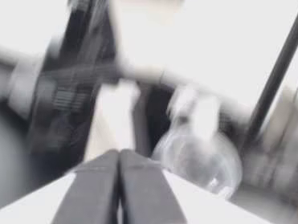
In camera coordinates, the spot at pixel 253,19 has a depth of 88 centimetres.
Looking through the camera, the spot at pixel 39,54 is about 92 centimetres away.
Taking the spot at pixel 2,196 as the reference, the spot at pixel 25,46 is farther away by 39 centimetres.
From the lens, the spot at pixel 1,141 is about 62 centimetres away.
